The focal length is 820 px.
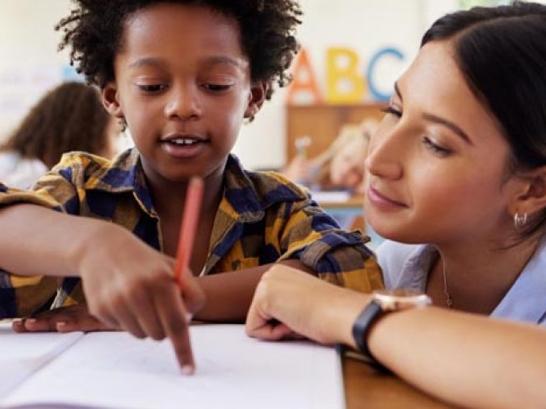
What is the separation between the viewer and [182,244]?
590mm

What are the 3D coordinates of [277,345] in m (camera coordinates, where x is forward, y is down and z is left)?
(0.76, 0.13, 0.00)

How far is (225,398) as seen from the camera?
22.5 inches

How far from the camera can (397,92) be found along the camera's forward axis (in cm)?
92

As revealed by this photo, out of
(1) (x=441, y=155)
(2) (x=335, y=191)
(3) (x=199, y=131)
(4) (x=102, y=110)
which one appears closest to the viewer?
(1) (x=441, y=155)

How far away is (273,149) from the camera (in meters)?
7.32

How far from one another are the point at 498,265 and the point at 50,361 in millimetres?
576

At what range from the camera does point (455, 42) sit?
904 millimetres

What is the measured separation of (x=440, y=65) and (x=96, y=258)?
443 millimetres

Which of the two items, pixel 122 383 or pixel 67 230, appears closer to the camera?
pixel 122 383

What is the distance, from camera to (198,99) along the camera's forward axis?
104cm

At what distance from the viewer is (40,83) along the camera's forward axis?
726 centimetres

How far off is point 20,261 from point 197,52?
0.41 m

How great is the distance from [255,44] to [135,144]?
28 centimetres

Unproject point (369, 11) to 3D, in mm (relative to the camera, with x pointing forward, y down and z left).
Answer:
(7263, -1712, -857)

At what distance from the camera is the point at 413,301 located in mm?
716

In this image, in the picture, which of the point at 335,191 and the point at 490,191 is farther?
the point at 335,191

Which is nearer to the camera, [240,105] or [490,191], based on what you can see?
[490,191]

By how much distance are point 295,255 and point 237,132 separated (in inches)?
8.5

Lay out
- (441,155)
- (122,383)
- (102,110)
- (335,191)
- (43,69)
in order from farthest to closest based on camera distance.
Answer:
(43,69) → (335,191) → (102,110) → (441,155) → (122,383)

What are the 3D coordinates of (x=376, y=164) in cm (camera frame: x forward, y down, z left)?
(87, -4, -11)

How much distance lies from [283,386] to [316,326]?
0.15m

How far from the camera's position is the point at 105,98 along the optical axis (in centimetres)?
128
